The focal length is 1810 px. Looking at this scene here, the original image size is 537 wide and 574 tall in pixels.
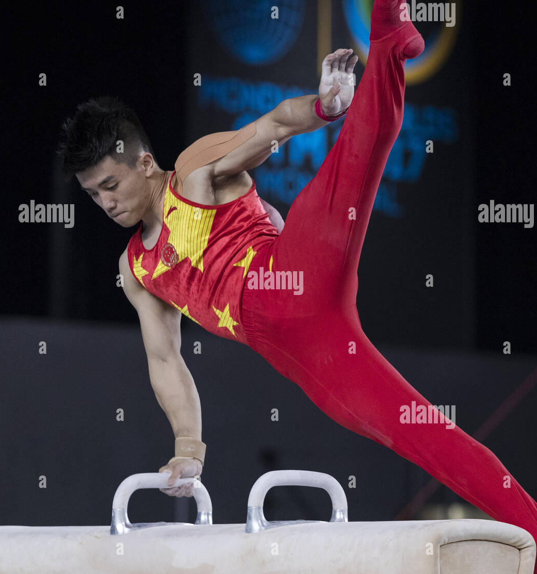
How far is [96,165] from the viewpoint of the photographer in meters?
7.37

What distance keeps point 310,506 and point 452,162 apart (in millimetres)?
2536

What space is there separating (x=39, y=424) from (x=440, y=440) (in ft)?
18.7

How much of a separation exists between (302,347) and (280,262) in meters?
0.32

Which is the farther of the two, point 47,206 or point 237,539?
point 47,206

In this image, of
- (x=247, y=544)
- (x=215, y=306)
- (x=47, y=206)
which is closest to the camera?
(x=247, y=544)

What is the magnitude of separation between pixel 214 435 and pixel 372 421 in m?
5.55

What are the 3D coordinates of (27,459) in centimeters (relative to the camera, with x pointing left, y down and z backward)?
(149, 107, -1117)

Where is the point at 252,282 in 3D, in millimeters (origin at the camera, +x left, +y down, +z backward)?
(61, -18, -6848)

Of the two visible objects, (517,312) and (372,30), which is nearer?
(372,30)

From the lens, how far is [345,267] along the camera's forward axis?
6465 millimetres

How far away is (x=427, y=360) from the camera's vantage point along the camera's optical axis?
12476mm

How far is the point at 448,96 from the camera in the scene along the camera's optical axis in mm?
12126

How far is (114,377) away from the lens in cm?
1161

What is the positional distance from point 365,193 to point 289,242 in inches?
16.4

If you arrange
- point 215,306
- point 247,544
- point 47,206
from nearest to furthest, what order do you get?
point 247,544 → point 215,306 → point 47,206

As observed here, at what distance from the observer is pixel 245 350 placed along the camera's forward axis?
12.1 metres

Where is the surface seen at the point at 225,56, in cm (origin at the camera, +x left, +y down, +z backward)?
(27, -145, -1139)

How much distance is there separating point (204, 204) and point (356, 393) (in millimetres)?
1211

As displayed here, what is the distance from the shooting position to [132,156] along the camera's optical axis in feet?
24.5

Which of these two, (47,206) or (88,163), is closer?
(88,163)

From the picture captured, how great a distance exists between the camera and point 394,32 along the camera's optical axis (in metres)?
5.87

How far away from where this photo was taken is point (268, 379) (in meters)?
12.2
